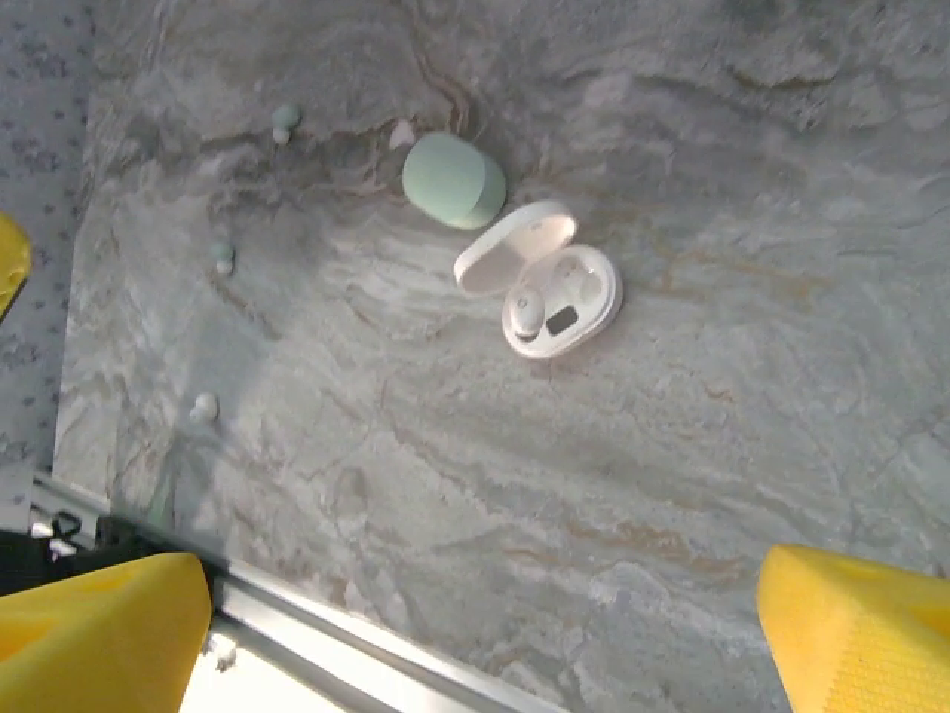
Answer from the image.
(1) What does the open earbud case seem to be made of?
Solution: Hard plastic
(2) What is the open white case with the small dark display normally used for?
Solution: It is used for storing and charging wireless earbuds.
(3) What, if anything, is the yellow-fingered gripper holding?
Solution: The gripper is not holding anything.
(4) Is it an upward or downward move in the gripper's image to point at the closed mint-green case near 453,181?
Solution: up
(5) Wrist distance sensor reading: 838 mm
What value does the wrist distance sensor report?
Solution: The wrist distance sensor reports 838 mm.
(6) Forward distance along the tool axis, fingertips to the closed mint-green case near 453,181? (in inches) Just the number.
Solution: 9.0
